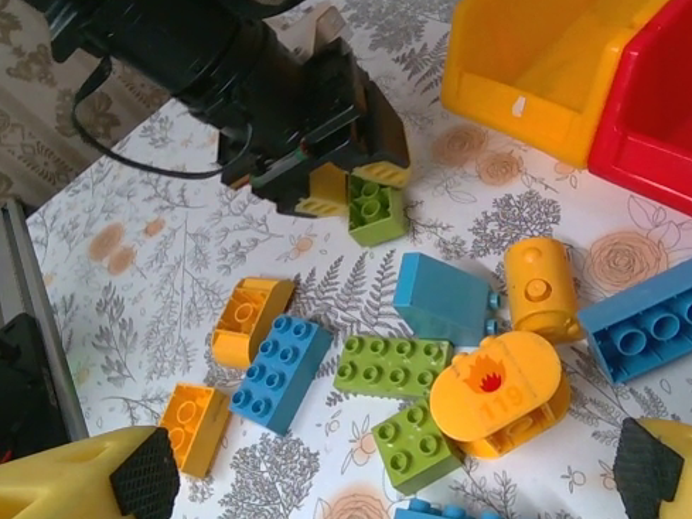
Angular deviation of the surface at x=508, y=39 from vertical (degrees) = 2
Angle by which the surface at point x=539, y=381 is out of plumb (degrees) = 90
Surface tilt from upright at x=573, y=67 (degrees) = 88
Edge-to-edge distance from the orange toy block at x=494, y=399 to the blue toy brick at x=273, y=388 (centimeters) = 8.8
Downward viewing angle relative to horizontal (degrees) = 46
